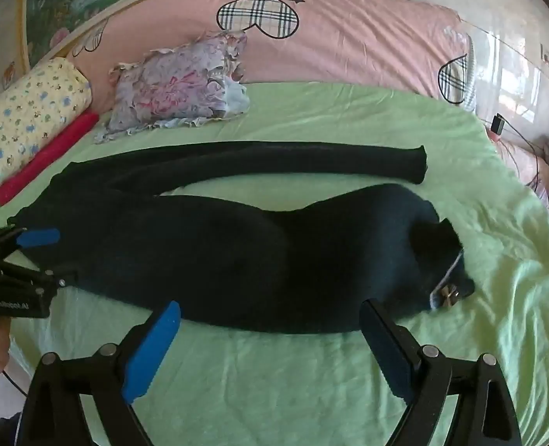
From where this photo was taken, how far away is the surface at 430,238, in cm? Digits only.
16.5
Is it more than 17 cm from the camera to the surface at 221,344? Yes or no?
No
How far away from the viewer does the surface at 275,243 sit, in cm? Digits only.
17.5
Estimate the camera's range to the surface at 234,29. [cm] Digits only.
46.2
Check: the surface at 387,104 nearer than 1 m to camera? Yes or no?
Yes
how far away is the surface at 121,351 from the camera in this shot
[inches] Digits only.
2.5
